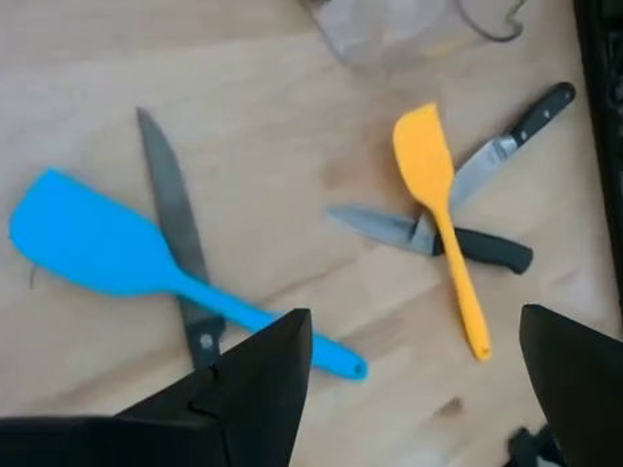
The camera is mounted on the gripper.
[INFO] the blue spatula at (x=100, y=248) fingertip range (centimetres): 15.8
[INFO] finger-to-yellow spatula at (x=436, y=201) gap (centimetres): 19.5
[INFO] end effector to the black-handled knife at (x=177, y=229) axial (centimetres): 11.3
